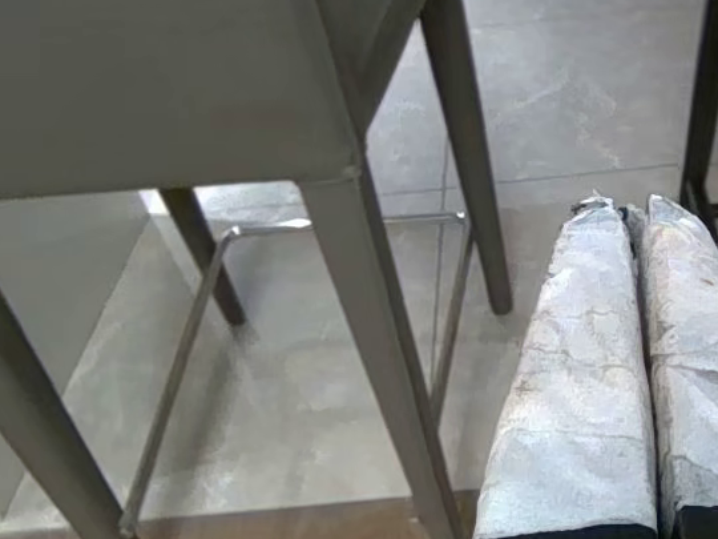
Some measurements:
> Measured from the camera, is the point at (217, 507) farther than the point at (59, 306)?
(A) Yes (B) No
(B) No
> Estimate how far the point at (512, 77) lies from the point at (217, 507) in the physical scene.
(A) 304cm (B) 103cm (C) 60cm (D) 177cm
(B) 103cm
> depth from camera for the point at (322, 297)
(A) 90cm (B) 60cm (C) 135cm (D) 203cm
(C) 135cm
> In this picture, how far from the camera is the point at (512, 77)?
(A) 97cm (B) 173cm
(B) 173cm
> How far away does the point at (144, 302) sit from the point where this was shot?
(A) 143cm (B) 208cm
(A) 143cm
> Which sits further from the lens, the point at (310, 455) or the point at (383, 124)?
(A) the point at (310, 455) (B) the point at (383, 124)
(B) the point at (383, 124)
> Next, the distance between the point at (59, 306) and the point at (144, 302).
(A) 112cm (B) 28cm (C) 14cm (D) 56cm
(C) 14cm
